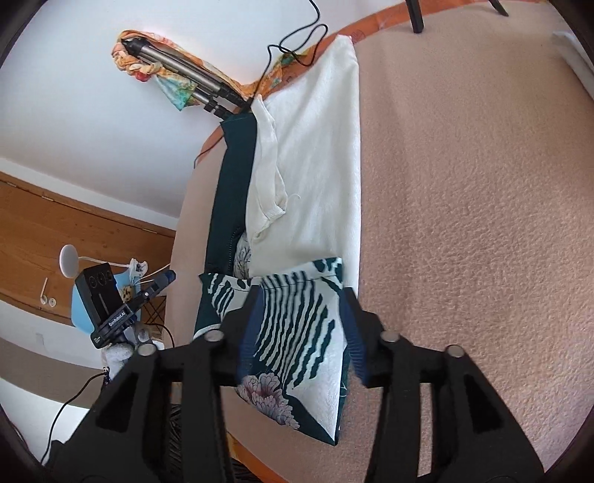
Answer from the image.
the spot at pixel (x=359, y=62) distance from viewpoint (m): 0.220
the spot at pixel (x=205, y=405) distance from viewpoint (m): 0.046
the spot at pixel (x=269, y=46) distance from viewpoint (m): 0.286
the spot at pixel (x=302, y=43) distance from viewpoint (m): 0.276
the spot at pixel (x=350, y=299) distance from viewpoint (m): 0.104
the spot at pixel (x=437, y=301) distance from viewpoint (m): 0.120
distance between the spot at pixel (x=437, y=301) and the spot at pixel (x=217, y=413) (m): 0.132
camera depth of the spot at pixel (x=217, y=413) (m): 0.047
